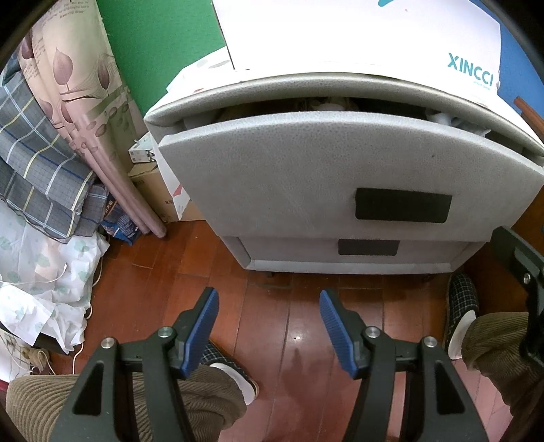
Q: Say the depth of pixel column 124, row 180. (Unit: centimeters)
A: about 51.0 cm
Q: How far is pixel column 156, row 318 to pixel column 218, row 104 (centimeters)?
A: about 62.2 cm
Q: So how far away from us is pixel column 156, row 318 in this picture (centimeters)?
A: about 54.2 cm
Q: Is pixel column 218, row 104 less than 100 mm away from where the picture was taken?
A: no
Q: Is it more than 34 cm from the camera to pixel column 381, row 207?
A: no
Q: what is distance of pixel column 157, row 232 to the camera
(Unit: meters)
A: about 0.676 m
